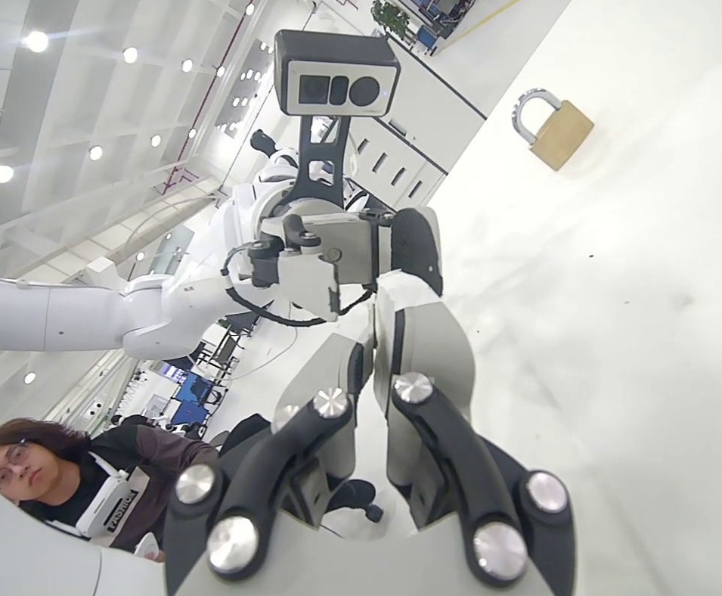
Measured from the camera, the spot at column 141, row 16 is 3.78 m away.
The estimated depth of the spot at column 233, row 57 from the camera is 5.54 m.
Comparing how far the spot at column 161, row 200 and the spot at column 295, row 278 are from the camera, the nearer is the spot at column 295, row 278.
Of the spot at column 680, row 45 and the spot at column 196, row 201, the more remote from the camera is the spot at column 196, row 201.
The 3D distance between the spot at column 161, row 200 and the spot at column 141, row 16 comes to 2.79 m.
